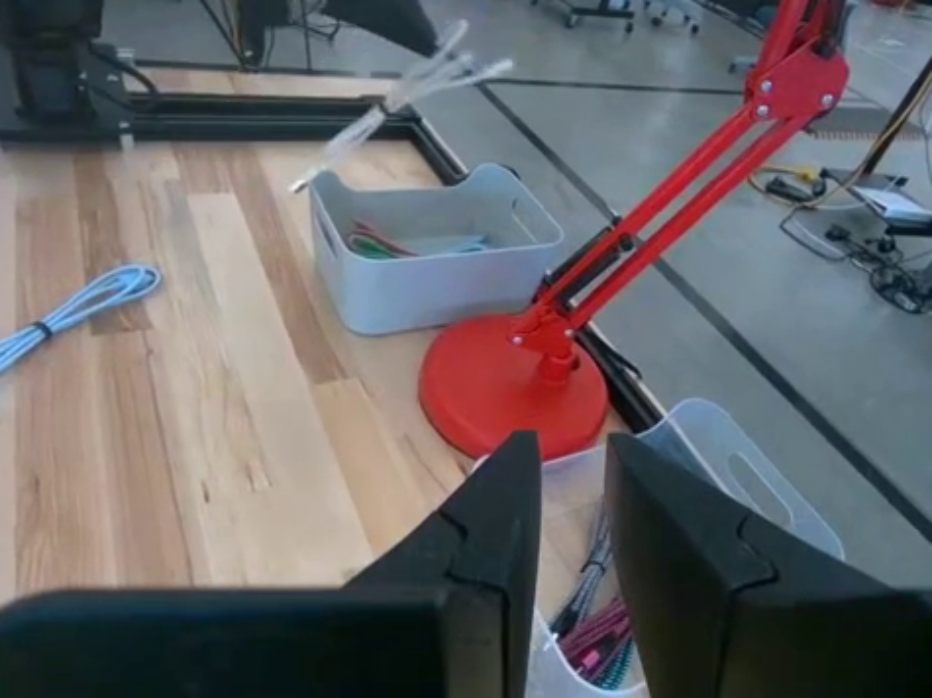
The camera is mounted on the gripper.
Operator: The white bin near [414, 293]: nearer than 700 mm to the end effector's fingertips?
Robot: Yep.
